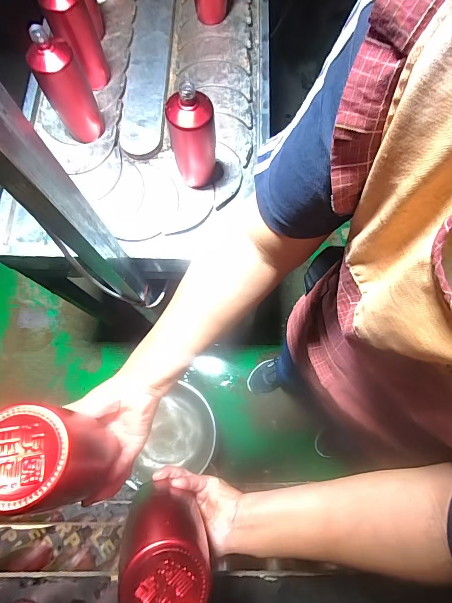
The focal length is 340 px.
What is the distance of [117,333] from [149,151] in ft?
2.235

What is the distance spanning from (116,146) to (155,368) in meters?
0.568

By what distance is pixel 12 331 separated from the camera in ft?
4.310

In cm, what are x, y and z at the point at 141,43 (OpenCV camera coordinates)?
(-19.7, -60.2, 83.2)

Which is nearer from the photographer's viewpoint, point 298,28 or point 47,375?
point 47,375

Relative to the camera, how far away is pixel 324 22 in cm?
148.3

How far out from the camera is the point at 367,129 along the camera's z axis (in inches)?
7.52

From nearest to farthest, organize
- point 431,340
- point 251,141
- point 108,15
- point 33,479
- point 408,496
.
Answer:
point 431,340 < point 33,479 < point 408,496 < point 251,141 < point 108,15

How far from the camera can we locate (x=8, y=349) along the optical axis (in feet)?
4.241

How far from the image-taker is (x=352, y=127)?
193 mm

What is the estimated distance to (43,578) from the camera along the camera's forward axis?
46.4 centimetres

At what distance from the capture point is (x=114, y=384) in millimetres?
387

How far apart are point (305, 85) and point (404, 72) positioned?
1.616 m

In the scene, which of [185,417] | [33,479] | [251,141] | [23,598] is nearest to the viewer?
[33,479]

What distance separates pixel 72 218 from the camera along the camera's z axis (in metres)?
0.434

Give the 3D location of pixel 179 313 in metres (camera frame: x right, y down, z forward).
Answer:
(-0.052, 0.015, 0.395)

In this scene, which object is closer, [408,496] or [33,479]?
[33,479]

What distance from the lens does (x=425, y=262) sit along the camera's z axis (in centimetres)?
18.0

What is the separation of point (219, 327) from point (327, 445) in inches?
37.87

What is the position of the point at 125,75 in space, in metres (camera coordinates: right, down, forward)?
(-0.229, -0.518, 0.816)

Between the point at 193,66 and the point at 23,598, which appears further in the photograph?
the point at 193,66

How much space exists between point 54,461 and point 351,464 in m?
1.115

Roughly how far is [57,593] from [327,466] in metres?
0.893
